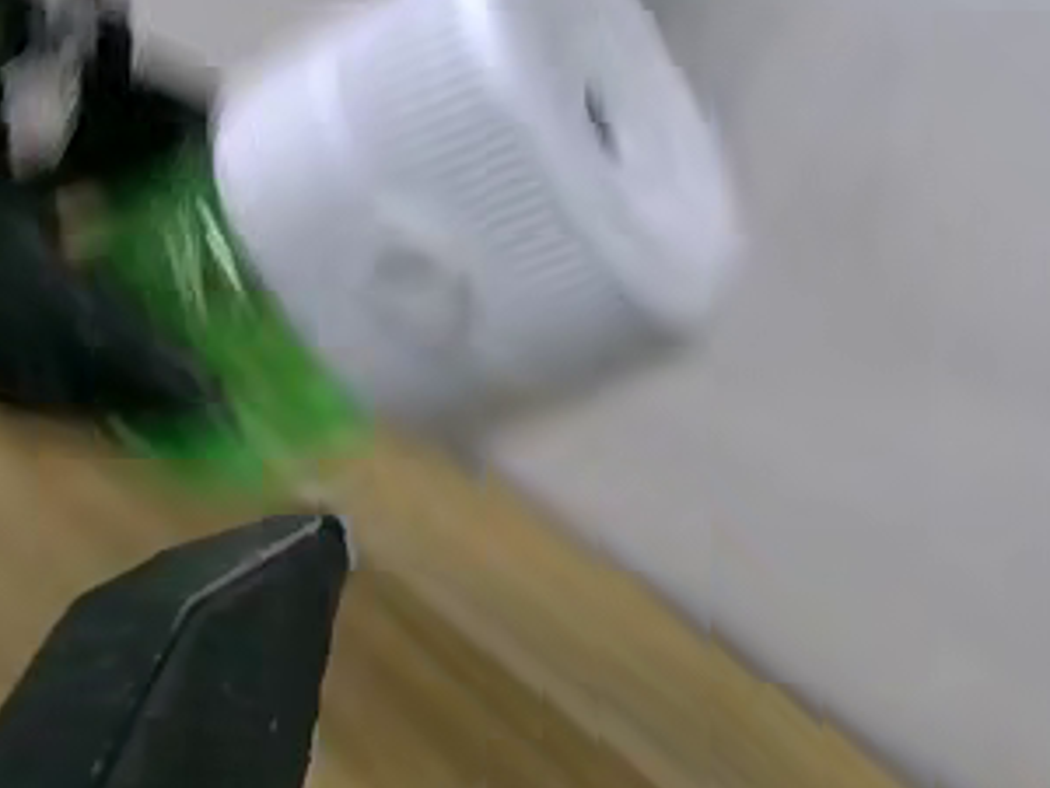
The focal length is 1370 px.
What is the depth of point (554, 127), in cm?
15.1
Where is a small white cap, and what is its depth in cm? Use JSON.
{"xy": [474, 183], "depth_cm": 15.2}
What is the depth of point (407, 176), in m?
0.15
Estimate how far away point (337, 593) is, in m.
0.10
